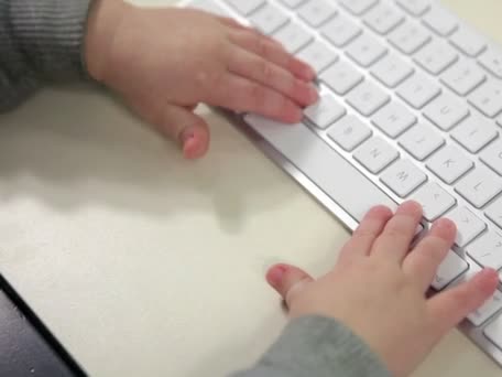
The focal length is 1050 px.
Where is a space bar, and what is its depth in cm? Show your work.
Position in the image: (322, 165)
Edge pixels: (248, 115), (394, 209)
Size in pixels = sqrt((394 - 248)**2 + (209 - 115)**2) = 174 px
True size ~ 7.7 cm
Distance = focal length * true size / size in pixels = 1050 * 7.7 / 174 = 46.5 cm
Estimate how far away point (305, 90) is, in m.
0.481
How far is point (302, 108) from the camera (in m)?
0.482
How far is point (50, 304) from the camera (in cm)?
42.8
